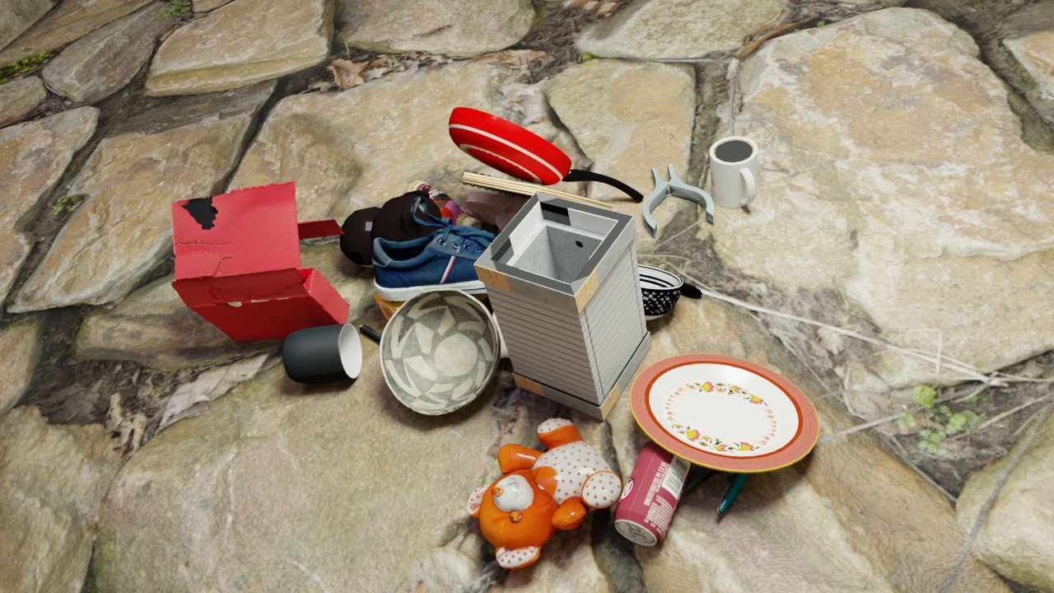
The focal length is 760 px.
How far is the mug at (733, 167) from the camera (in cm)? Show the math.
Opposite edges: (733, 136), (733, 208)
Real size: about 11.7 cm
Size in the image = 208 - 136 = 72 px
Distance = focal length * real size / size in the image = 760 * 11.7 / 72 = 123.5 cm
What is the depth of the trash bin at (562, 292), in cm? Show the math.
Opposite edges: (562, 198), (562, 404)
Real size: about 27.1 cm
Size in the image = 404 - 198 = 206 px
Distance = focal length * real size / size in the image = 760 * 27.1 / 206 = 100.0 cm
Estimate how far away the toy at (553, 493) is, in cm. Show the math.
Opposite edges: (482, 533), (597, 450)
Real size: about 17.0 cm
Size in the image = sqrt((597 - 482)^2 + (533 - 450)^2) = 142 px
Distance = focal length * real size / size in the image = 760 * 17.0 / 142 = 91.0 cm
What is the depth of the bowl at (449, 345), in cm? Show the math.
Opposite edges: (439, 290), (439, 415)
Real size: about 18.0 cm
Size in the image = 415 - 290 = 125 px
Distance = focal length * real size / size in the image = 760 * 18.0 / 125 = 109.4 cm
